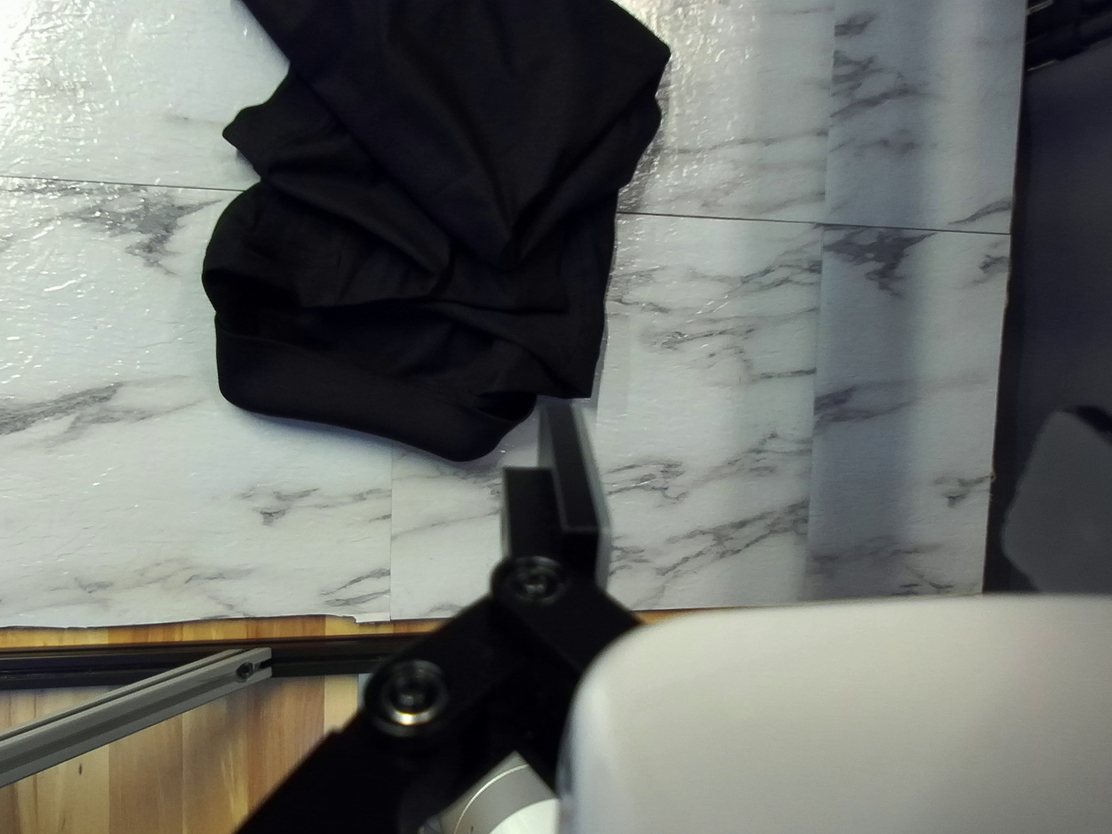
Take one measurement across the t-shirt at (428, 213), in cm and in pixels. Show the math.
Real span ≈ 23.2 cm
Edge pixels: (254, 185), (614, 244)
Span in the image = √((614 - 254)² + (244 - 185)²) = 365 px
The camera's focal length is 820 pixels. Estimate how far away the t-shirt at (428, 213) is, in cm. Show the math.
Distance = focal length · real span / span in the image = 820 · 23.2 / 365 = 52.1 cm
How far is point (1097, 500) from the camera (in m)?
0.129
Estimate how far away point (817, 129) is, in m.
0.579
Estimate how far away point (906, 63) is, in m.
0.589
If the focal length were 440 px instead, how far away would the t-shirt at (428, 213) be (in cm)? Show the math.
Distance = focal length · real span / span in the image = 440 · 23.2 / 365 = 28.0 cm
